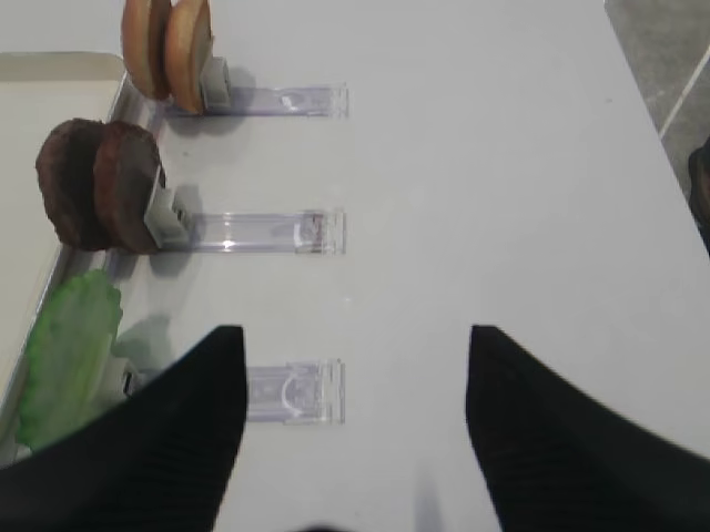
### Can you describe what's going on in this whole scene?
A robot's dark gripper fingers are open over a white tabletop. On the left, toy-like burger ingredients, including buns, brown patties and something green and leafy, stand in a column beside clear plastic strips. A cream-coloured container sits at the left edge.

### How far to the left or right of where the gripper is pointing is the meat patties at column 98, row 183? Use cm.
15.8 cm left

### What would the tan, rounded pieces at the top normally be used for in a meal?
Holding a burger together

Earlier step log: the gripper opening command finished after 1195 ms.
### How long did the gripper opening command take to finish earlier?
It took 1195 ms.

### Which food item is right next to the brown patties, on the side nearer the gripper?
The green leafy piece

### Depth of the meat patties at column 98, row 183 from the viewer? Use cm.
33.4 cm

